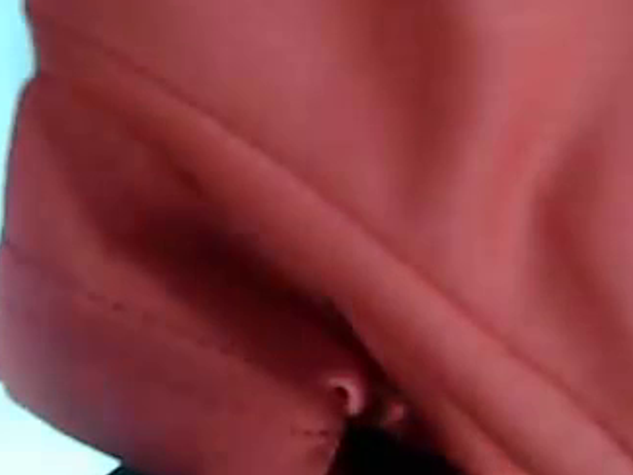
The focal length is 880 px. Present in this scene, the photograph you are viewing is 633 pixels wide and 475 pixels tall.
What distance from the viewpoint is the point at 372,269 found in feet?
0.336

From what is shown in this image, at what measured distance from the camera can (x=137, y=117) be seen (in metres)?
0.098

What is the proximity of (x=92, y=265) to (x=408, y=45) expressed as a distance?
0.044 metres

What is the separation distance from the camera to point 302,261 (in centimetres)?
10.4

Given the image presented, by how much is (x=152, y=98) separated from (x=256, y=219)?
0.017m

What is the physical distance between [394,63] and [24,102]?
0.041 m

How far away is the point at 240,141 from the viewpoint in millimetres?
97

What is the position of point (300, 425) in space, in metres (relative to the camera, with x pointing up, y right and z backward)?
(-0.023, -0.002, -0.107)

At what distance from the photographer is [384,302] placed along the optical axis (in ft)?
0.343

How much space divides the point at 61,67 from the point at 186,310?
3.0 centimetres

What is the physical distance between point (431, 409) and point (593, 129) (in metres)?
0.042

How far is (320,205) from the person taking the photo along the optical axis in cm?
9.9

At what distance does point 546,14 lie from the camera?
88mm

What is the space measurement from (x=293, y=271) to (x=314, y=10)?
0.031 meters

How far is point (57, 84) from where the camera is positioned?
9.7 cm

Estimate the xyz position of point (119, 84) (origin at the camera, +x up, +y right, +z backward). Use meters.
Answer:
(0.016, -0.021, -0.096)

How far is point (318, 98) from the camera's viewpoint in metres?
0.094

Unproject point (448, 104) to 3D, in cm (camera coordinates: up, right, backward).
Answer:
(1.4, 1.4, -9.3)
